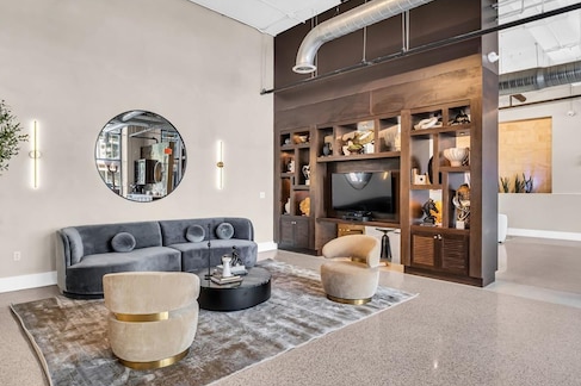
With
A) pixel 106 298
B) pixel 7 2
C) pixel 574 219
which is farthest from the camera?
pixel 574 219

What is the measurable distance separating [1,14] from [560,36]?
29.3 ft

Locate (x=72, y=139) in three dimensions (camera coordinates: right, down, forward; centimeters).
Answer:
(-318, -77, 544)

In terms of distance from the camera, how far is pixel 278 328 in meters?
3.64

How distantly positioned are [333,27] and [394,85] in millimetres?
1402

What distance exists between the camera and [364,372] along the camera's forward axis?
284cm

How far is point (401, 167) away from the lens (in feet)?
20.3

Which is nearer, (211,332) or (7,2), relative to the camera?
(211,332)

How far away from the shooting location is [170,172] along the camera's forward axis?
6565 millimetres

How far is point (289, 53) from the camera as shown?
813 centimetres

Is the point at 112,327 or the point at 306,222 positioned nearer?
the point at 112,327

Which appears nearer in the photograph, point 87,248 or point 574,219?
point 87,248

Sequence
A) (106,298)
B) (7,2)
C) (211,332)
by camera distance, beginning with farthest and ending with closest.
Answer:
(7,2), (211,332), (106,298)

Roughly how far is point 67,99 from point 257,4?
3.71 metres

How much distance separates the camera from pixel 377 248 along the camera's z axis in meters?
4.60

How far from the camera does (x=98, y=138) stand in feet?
18.7

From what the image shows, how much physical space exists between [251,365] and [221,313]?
118cm

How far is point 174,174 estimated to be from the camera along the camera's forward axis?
6.63 metres

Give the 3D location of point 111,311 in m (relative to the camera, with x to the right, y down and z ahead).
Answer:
(-1.35, 0.89, 2.81)

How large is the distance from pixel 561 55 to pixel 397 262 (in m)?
5.65

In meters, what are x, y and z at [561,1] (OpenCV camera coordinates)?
(4.23, -2.99, 6.15)

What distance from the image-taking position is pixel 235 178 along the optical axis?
25.1 ft

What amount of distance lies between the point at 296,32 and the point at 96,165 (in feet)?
15.9
